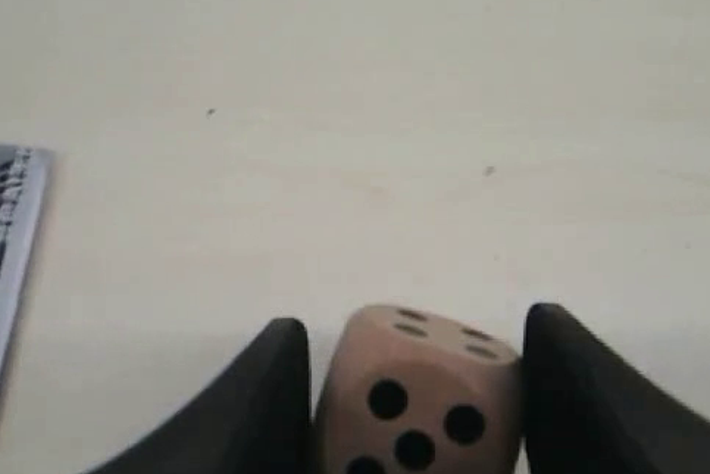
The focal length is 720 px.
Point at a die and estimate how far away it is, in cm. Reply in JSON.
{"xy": [419, 409], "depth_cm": 10.2}
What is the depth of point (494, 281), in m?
0.230
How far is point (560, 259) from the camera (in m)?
0.231
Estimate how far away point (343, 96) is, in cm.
24.6
